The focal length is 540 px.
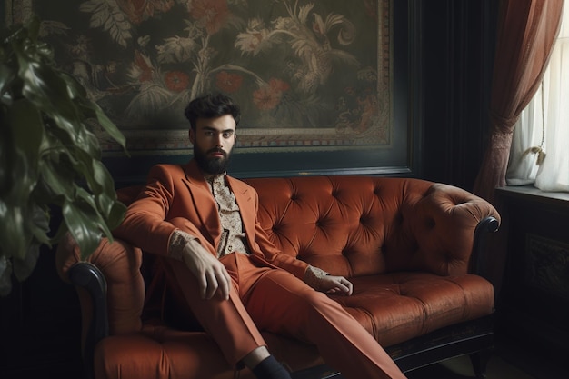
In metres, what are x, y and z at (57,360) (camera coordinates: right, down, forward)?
(-0.90, 0.68, 2.12)

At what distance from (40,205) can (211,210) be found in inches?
32.5

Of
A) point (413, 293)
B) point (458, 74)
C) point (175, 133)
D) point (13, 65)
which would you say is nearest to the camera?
point (13, 65)

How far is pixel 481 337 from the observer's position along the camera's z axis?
2.01 metres

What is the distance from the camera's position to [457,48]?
9.07ft

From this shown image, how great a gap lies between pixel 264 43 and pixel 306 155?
1.81 ft

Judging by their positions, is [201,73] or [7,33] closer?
[7,33]

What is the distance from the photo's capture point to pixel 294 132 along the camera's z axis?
2.50m

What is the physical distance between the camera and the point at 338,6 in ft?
8.35

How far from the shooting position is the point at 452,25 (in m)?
2.75

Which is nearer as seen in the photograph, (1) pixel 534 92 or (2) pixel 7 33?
(2) pixel 7 33

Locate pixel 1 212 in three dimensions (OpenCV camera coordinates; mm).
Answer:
(-472, 38, 896)

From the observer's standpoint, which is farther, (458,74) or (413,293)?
(458,74)

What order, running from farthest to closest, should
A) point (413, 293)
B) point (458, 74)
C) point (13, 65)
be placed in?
point (458, 74)
point (413, 293)
point (13, 65)

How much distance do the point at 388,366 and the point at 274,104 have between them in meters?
1.34

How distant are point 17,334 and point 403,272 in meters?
1.56

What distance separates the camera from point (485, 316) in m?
2.02

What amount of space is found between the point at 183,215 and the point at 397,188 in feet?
3.40

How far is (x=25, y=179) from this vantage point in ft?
2.97

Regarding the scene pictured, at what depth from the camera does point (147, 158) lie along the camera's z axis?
222cm

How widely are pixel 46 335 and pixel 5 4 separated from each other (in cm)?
127

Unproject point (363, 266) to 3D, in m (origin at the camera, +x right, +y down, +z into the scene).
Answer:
(0.33, 0.33, 2.27)

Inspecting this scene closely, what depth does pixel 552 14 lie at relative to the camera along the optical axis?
224 centimetres
